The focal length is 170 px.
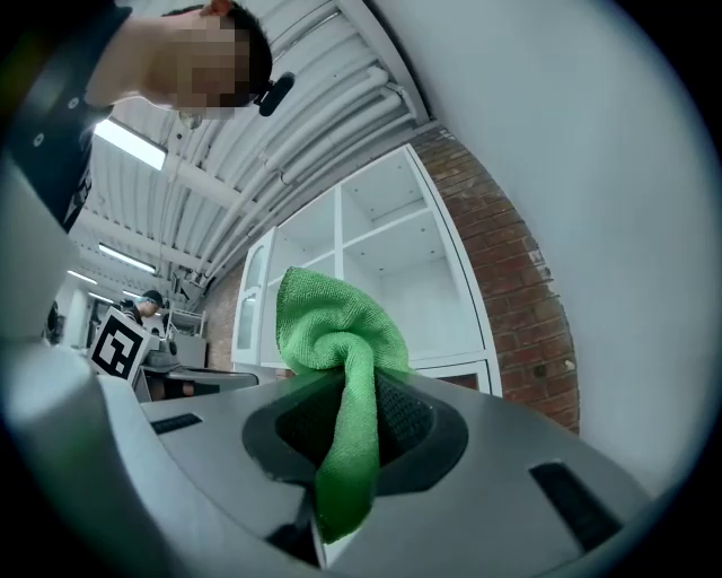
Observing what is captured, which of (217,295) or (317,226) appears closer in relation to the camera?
(317,226)

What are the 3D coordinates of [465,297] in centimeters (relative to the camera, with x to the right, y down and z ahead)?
(19.3, 2.5, 28.5)

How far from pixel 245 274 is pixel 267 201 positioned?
82.0 cm

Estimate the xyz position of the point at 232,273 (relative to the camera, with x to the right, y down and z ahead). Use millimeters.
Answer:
(-1826, -146, 2107)

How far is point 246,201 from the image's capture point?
50.09 inches

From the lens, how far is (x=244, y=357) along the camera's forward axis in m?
0.620

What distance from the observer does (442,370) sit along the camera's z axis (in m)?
0.269

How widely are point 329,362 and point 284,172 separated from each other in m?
1.531

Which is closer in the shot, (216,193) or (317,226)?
(317,226)

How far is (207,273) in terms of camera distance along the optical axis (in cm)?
223.9

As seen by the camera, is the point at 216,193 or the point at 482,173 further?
the point at 216,193

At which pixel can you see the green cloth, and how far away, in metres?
(339, 333), 0.107 metres

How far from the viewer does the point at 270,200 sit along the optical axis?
1303 millimetres

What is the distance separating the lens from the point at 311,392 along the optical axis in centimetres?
7.2

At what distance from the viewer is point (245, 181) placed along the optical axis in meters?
1.448

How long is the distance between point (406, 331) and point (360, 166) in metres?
1.244

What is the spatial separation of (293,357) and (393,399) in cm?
6.5

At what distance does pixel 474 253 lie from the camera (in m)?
0.569
